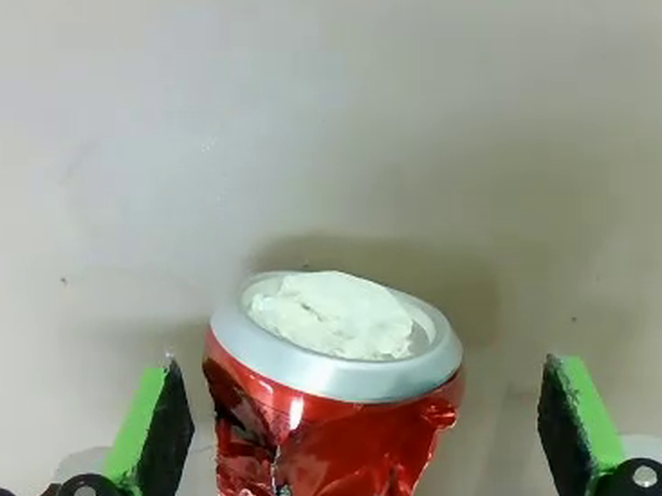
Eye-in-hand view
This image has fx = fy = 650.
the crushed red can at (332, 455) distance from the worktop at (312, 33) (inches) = 4
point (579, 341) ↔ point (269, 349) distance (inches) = 3
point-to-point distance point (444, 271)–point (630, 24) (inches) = 3
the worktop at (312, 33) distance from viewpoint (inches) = 6
